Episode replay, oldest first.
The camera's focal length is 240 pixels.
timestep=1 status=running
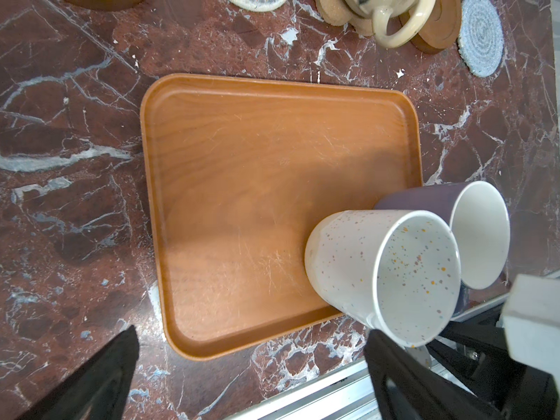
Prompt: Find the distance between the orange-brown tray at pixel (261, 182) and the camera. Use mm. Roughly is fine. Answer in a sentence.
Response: Relative to the camera, the orange-brown tray at pixel (261, 182) sits at a depth of 227mm.

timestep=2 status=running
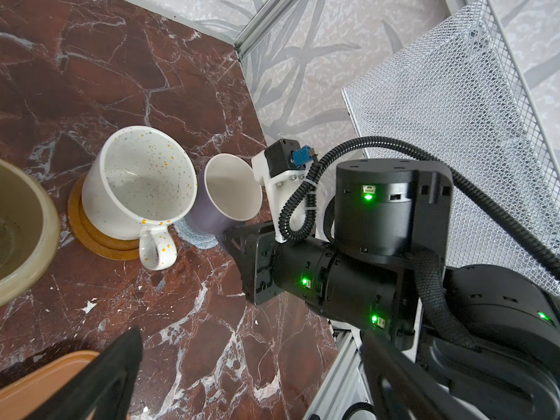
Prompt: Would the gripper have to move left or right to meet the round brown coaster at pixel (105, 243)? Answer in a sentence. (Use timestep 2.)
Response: The side of the gripper that the round brown coaster at pixel (105, 243) is on is the left.

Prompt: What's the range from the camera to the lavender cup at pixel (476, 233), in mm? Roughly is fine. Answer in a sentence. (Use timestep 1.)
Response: The depth of the lavender cup at pixel (476, 233) is 235mm.

